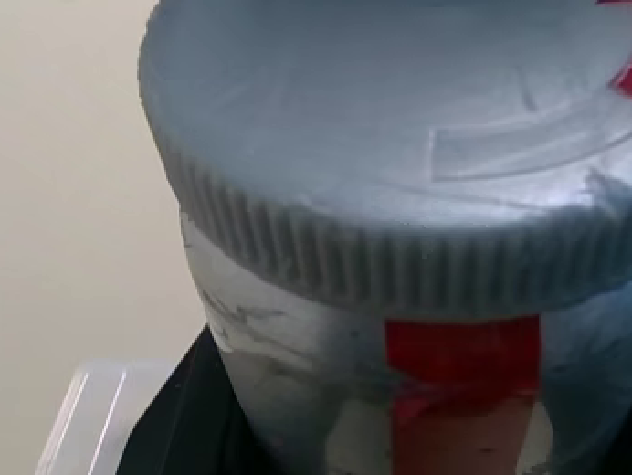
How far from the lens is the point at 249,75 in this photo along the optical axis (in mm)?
64

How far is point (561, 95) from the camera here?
0.058 m

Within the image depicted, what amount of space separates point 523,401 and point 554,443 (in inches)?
0.49

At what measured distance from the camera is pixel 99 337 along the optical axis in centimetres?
31.2

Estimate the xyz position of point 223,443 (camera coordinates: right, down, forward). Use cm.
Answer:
(-1.1, 2.4, 8.4)

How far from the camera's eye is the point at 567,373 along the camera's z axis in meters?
0.066

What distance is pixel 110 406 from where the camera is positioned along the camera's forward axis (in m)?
0.276

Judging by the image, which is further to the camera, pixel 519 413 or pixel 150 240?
pixel 150 240

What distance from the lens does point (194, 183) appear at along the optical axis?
2.43 inches

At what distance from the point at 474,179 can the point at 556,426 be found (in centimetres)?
3.4

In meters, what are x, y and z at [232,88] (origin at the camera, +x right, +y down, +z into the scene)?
(-0.007, -0.013, 0.063)

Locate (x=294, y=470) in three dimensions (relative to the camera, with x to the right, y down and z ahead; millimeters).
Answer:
(-2, 28, 86)

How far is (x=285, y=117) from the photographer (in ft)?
0.197

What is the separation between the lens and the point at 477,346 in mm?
61

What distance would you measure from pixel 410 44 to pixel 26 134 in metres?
0.404

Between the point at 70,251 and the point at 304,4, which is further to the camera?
the point at 70,251

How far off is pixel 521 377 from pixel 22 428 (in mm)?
260

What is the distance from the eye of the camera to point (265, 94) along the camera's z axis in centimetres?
6.2

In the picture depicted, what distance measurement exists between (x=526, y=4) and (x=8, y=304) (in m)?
0.311

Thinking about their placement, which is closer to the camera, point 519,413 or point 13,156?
point 519,413
